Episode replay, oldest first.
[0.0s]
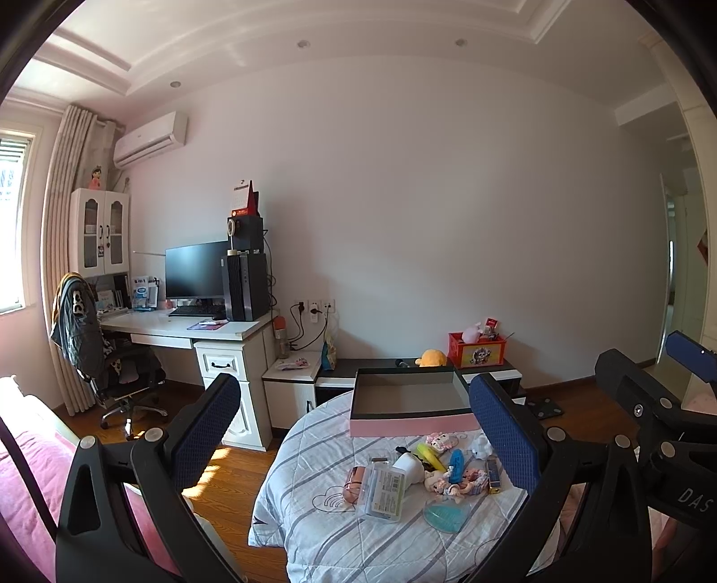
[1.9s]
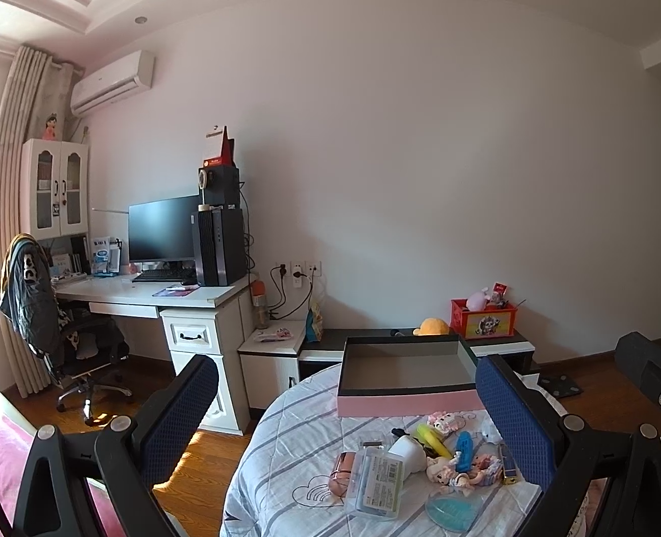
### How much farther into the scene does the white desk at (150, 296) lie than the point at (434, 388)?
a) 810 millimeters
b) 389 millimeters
a) 810 millimeters

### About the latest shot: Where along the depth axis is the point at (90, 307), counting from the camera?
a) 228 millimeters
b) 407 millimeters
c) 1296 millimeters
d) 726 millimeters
c) 1296 millimeters

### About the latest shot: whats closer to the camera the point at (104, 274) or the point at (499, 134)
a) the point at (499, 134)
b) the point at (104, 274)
a) the point at (499, 134)

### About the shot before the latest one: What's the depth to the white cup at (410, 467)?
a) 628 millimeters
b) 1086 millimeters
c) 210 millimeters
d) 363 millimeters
d) 363 millimeters

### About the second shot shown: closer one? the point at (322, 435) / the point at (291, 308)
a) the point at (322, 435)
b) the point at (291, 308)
a) the point at (322, 435)

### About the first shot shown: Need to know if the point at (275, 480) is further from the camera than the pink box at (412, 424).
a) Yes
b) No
b) No

